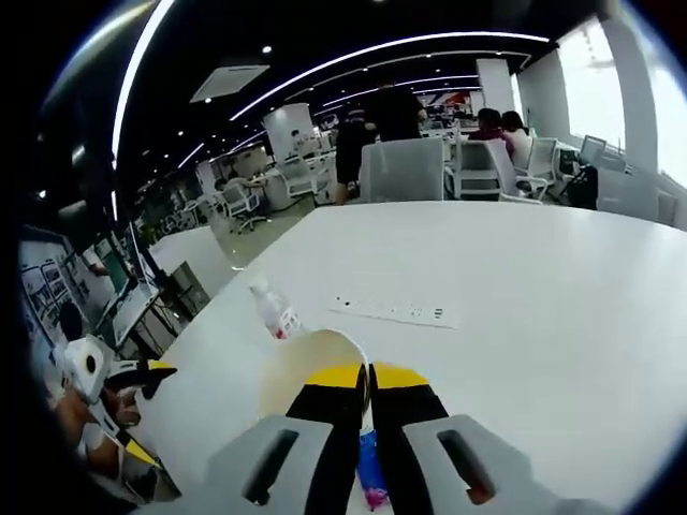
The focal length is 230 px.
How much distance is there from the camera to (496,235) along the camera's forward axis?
0.59m

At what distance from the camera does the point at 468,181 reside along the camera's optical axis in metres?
1.77

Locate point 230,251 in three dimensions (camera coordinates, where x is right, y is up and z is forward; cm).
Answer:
(-208.9, 16.3, 311.6)

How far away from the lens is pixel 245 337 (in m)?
0.48

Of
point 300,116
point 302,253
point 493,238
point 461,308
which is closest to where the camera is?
point 461,308

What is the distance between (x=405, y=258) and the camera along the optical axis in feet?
1.99

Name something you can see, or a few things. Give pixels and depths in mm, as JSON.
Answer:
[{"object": "flat white strip", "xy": [391, 310], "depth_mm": 463}, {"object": "bottle", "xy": [276, 310], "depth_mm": 350}]

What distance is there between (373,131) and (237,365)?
2.27m

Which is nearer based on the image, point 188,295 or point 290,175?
point 188,295

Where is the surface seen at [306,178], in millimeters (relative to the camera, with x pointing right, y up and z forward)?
(-762, 1114, 2821)

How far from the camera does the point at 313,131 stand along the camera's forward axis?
470.6cm

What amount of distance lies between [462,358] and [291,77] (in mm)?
4920

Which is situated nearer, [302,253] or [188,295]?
[302,253]

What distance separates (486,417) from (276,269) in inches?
27.76

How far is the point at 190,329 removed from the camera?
0.55 m

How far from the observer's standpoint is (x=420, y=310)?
443 millimetres

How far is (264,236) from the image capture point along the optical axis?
10.521ft

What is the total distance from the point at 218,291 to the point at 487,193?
8.805 ft
